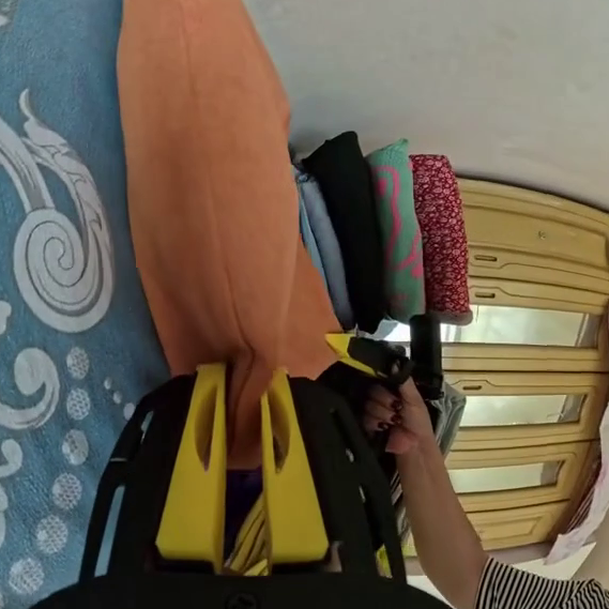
**How much larger is the depth of the spot at pixel 147,372 than that of the spot at pixel 161,592?
(A) 20.1 centimeters
(B) 10.2 centimeters
(C) 14.3 centimeters
(D) 28.3 centimeters**
B

**Need the closer of the spot at pixel 122,374 and the spot at pixel 400,210 to the camera.
(A) the spot at pixel 400,210
(B) the spot at pixel 122,374**
B

**Does the spot at pixel 123,254 sit beyond the 6.7 centimeters mark from the camera?
(A) Yes
(B) No**
A

**How far does the spot at pixel 110,353 lie from the point of view of this shot?
(A) 11.3 centimeters
(B) 18.3 centimeters**
A

